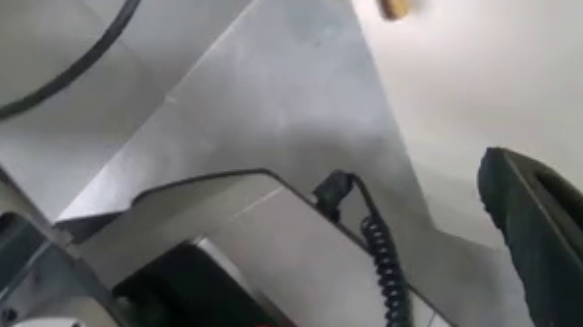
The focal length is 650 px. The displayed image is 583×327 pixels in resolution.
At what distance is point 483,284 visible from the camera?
0.78 m

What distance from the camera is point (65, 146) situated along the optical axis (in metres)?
0.92

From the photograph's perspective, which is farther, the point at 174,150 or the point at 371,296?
the point at 174,150

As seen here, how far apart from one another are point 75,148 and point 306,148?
34.5 cm

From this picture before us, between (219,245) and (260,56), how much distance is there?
0.36 m

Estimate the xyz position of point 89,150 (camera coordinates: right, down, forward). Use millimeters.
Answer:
(-310, -20, 962)

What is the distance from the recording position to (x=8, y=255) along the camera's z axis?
1.794 ft

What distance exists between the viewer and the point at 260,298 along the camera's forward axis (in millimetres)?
671

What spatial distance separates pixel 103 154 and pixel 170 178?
12.3cm

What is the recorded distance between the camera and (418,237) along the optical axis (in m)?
0.81

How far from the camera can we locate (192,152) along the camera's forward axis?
95.9 cm

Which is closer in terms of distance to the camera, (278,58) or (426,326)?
(426,326)

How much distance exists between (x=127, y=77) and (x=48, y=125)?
13.3cm

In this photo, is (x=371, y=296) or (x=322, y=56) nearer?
(x=371, y=296)

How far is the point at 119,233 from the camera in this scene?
0.70m

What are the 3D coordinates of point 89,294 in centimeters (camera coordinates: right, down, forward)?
(-17.0, 11.1, 52.4)

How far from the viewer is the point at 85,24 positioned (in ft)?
2.68

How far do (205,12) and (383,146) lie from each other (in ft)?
1.05

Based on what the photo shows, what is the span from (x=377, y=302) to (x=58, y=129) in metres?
0.52

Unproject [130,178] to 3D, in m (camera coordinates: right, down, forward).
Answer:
(-0.251, 0.023, 0.989)

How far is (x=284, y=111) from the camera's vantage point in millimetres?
923
